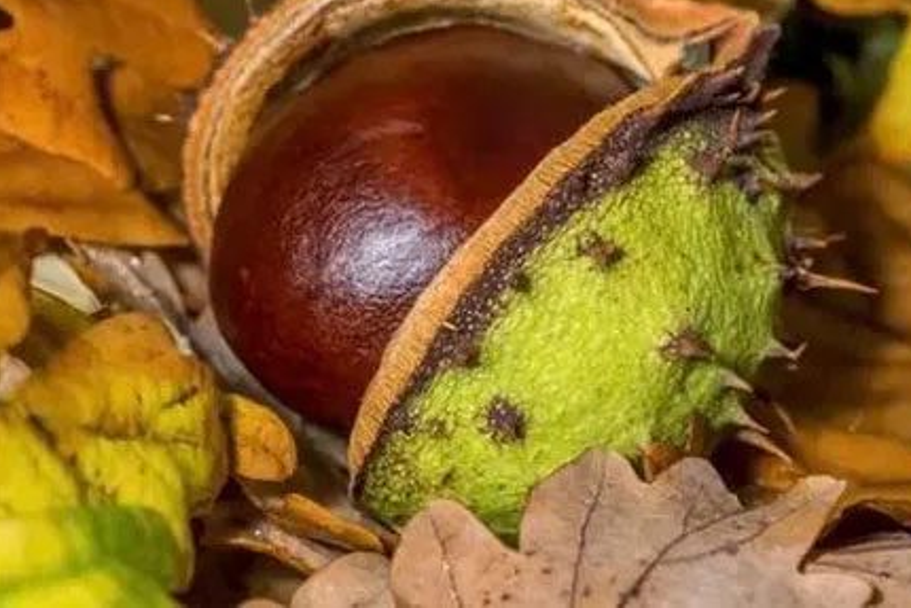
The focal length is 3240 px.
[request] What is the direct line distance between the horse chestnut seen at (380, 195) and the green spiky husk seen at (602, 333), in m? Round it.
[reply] roughly 0.02 m
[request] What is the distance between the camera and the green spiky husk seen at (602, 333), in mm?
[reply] roughly 237 mm
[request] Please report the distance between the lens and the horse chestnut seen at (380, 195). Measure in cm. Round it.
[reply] roughly 25 cm
